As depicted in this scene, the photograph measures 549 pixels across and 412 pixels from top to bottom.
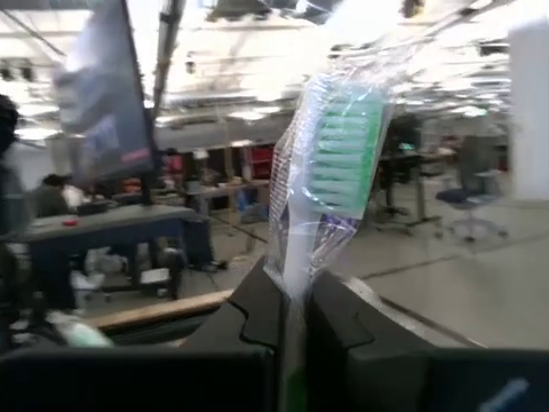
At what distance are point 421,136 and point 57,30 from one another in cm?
441.6

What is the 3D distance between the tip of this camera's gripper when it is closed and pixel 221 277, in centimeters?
362.0

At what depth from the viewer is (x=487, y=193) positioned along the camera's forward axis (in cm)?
411.3

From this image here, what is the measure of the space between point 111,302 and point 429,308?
2.525 meters

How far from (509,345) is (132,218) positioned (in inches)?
80.38

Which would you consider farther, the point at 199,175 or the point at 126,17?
the point at 199,175

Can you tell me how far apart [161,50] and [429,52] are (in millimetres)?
3549

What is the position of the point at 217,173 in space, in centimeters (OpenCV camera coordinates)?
(-86.8, -49.5, 559.6)

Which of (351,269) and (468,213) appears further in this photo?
(468,213)

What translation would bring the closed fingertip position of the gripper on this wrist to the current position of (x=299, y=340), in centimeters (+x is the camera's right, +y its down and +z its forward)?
(0.2, 1.2, -2.6)

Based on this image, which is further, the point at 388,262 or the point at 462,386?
the point at 388,262

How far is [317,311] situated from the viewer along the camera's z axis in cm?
7.4

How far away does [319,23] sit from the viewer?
188.55 inches

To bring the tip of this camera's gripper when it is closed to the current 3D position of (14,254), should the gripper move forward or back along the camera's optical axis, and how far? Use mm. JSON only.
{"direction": "forward", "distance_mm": 373}

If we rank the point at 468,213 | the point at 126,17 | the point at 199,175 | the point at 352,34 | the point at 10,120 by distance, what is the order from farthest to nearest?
the point at 199,175 → the point at 352,34 → the point at 468,213 → the point at 126,17 → the point at 10,120

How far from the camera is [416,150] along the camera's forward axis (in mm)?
4883

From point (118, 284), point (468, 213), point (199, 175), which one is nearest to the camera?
point (118, 284)

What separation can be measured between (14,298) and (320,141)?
0.548m

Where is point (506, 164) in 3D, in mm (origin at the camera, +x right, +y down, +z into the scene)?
(3432, -621, 5708)

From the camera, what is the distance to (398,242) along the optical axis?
14.276 ft

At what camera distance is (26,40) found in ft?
12.099

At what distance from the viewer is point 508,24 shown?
4.901 metres

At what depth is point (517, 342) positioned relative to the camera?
2.036 meters

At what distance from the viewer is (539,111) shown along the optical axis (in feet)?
16.412

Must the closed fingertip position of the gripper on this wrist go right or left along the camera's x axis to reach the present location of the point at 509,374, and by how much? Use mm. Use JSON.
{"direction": "right", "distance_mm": 19}

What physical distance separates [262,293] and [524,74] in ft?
19.965

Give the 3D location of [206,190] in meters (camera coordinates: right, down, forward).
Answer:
(-1.038, -0.233, 5.565)
